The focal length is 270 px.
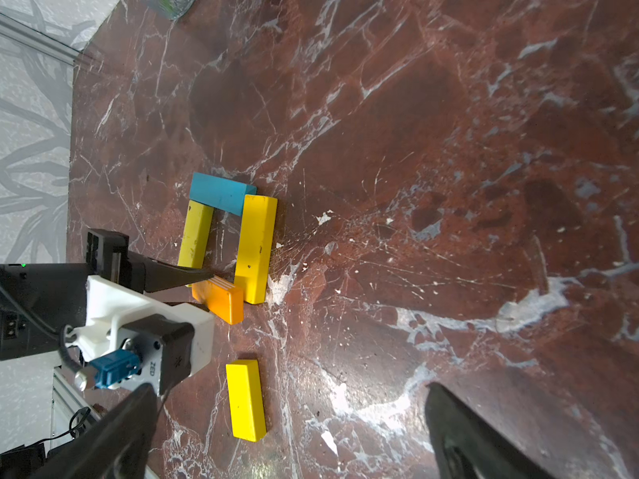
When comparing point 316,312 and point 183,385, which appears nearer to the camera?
point 316,312

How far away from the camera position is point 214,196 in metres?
0.270

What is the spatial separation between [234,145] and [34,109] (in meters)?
0.674

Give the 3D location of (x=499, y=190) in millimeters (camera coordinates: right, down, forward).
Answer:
(99, -25, 163)

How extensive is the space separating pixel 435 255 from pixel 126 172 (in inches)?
18.59

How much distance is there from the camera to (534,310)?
15.4 centimetres

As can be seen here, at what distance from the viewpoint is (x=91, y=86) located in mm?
514

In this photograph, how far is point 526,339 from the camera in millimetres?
155

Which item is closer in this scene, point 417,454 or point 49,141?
point 417,454

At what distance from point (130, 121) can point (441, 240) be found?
0.486 meters

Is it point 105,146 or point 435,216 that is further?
point 105,146

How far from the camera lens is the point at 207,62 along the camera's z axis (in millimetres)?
307

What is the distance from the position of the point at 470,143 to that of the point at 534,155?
30 mm

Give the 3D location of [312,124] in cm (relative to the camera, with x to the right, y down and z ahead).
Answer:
(-0.8, -9.0, 22.9)

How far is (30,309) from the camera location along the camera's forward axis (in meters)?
0.143

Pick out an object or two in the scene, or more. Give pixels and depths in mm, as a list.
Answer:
- blue block (221, 192): 264 mm

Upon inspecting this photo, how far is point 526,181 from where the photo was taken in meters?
0.158

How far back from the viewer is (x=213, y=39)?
0.994ft
